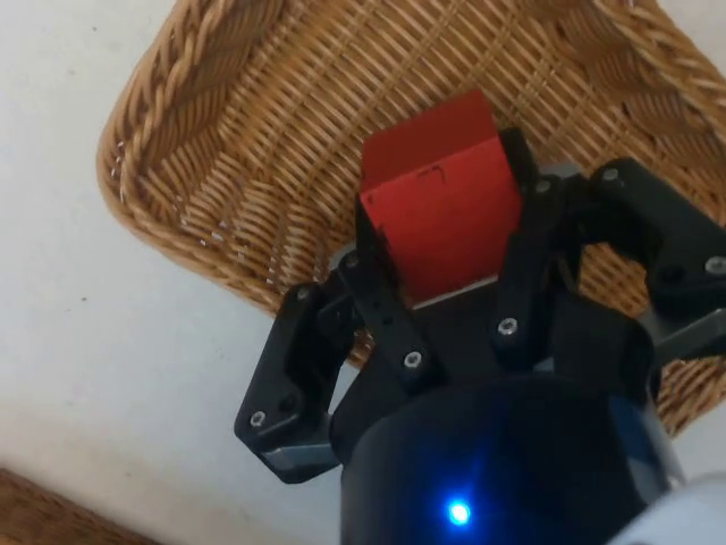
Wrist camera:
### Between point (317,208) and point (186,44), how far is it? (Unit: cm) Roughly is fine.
11 cm

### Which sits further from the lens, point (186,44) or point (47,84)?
Point (47,84)

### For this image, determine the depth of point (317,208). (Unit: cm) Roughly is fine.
33 cm

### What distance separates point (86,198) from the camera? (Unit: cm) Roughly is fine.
34 cm

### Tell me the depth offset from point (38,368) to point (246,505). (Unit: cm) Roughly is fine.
7 cm

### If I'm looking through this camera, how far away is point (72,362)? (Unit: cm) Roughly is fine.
41 cm

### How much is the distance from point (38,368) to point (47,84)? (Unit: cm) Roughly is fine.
18 cm

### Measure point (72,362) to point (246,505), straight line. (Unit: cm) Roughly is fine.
16 cm

